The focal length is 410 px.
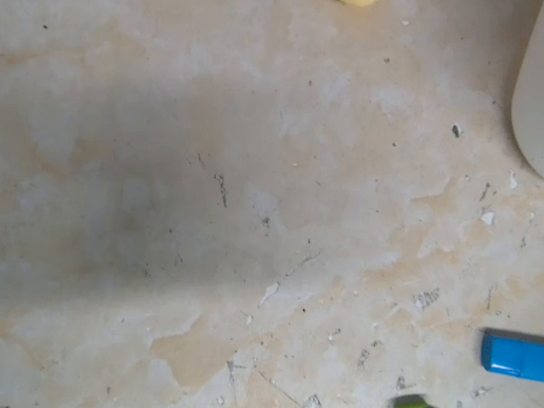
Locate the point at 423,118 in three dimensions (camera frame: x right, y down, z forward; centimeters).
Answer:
(8.0, -4.4, 22.9)

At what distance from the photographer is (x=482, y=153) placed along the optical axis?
23.2cm

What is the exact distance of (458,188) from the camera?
0.747 feet

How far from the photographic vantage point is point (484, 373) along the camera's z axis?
0.717ft

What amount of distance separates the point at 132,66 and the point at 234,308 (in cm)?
13.0

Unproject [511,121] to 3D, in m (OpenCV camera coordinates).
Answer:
(0.129, -0.042, 0.237)

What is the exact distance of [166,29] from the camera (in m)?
0.215

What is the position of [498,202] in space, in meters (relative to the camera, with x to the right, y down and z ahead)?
(0.119, -0.001, 0.230)

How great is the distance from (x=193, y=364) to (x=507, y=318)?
16.1cm

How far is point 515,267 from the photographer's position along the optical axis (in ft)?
0.746

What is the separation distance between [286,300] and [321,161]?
0.230 feet

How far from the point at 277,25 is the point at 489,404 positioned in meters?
0.213

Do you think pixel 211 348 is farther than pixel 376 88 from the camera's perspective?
No

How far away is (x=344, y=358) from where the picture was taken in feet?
0.686

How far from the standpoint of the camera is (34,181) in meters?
0.196

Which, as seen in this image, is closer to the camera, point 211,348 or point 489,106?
point 211,348

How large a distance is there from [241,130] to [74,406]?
15.1cm

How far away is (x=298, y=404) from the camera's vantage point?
0.203m

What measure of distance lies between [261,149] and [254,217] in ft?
0.111

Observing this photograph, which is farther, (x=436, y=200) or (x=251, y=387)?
(x=436, y=200)

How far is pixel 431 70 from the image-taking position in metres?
0.233
